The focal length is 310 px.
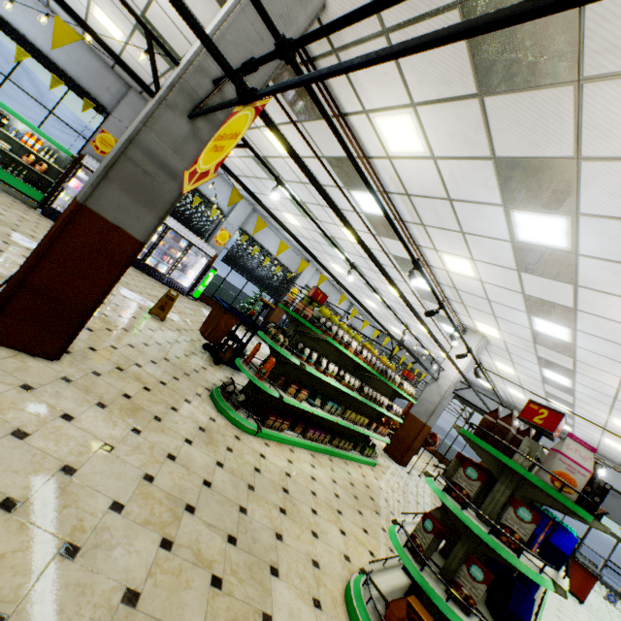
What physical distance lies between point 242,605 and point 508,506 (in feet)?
7.13

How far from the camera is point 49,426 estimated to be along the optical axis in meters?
2.49

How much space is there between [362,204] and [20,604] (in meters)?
7.55

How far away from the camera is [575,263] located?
15.5 feet

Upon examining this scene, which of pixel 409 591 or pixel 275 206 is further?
pixel 275 206

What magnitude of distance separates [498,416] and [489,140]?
10.9 feet

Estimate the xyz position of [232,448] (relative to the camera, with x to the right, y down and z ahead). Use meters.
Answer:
(-1.02, 1.80, 4.04)

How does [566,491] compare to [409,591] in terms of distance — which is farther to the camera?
[409,591]

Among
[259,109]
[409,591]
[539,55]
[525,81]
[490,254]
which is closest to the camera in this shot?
[259,109]

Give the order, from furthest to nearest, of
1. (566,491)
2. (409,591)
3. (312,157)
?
(312,157)
(409,591)
(566,491)

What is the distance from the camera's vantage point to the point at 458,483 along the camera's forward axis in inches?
111

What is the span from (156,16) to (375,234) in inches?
251

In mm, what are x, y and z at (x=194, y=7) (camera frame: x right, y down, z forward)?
(-1870, -4890, 5008)

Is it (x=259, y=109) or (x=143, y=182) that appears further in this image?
(x=143, y=182)

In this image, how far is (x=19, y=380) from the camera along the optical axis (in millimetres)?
2729

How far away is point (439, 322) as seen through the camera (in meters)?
12.1

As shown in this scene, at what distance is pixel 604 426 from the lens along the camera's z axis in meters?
10.6

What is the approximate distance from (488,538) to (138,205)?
4331 mm

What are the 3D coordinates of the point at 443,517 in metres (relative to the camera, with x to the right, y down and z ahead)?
(1.34, 2.08, 3.12)

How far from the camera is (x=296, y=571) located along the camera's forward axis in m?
2.80

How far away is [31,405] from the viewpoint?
8.43ft

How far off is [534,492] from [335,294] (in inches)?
676

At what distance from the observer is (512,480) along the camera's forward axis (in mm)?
2723
